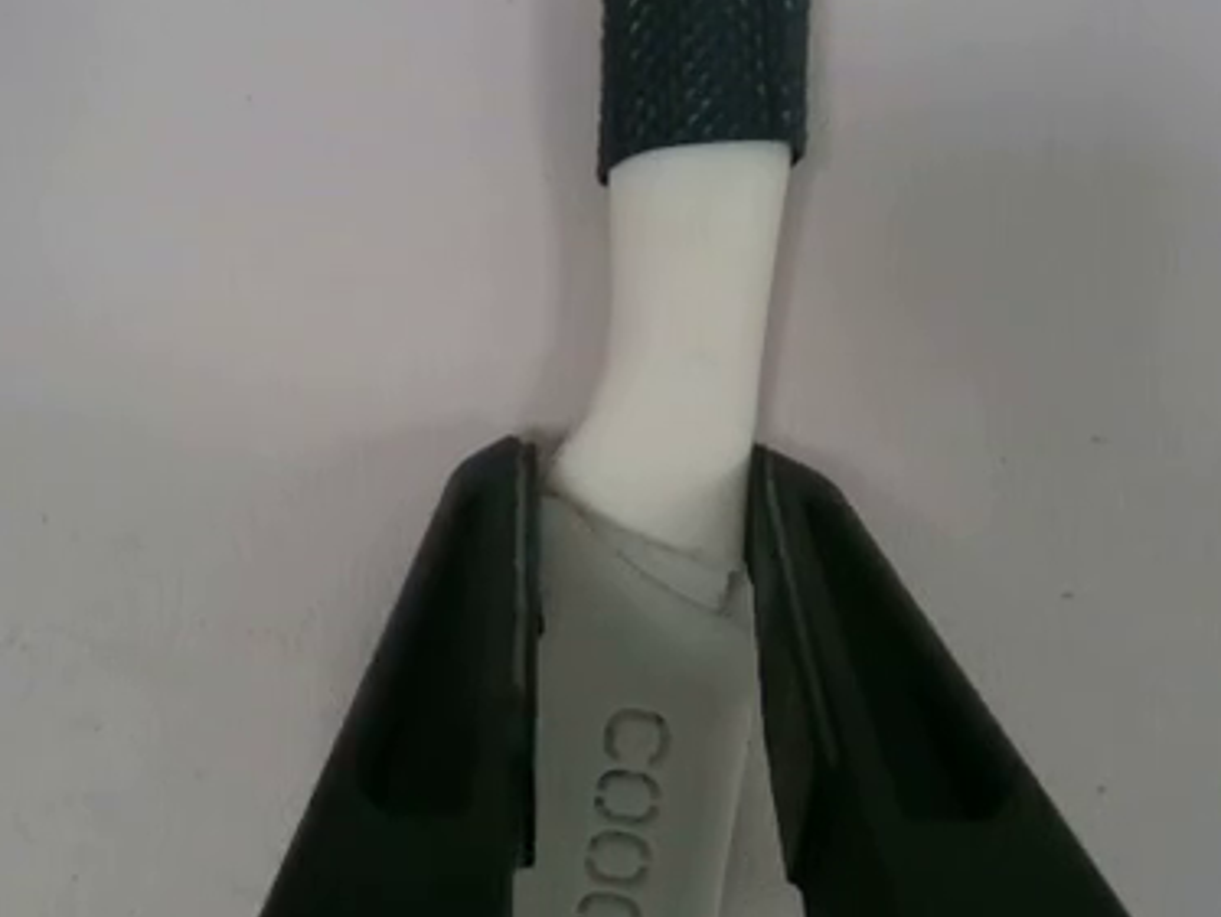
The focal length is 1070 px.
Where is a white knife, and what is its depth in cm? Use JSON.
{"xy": [687, 279], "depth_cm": 12.1}
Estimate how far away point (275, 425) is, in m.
0.138
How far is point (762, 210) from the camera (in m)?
0.123
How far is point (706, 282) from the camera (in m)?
0.121
